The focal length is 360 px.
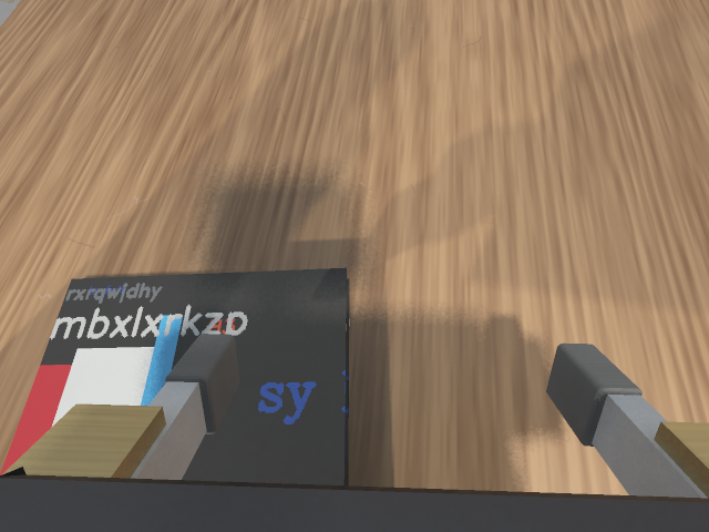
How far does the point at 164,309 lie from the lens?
147 mm

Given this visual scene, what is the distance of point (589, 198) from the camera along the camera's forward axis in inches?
6.44

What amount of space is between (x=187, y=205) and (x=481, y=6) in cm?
21.8

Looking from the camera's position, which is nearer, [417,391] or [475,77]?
[417,391]

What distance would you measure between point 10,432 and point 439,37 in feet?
0.948

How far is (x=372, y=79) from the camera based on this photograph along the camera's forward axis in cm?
21.1

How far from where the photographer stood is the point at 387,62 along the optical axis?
0.709 ft

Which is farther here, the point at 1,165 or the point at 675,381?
the point at 1,165

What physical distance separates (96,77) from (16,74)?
6.3cm

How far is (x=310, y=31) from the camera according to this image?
236 millimetres

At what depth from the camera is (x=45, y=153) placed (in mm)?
210

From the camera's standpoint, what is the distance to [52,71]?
244 millimetres

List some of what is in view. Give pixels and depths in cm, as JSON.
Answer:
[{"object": "book", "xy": [276, 359], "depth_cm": 13.4}]

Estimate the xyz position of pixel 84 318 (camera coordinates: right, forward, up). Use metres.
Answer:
(-0.110, 0.148, -0.021)

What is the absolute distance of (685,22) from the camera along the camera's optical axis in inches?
8.14

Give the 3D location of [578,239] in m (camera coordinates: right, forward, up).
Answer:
(0.096, 0.156, 0.011)

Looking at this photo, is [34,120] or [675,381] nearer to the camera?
[675,381]

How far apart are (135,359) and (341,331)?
0.080 m
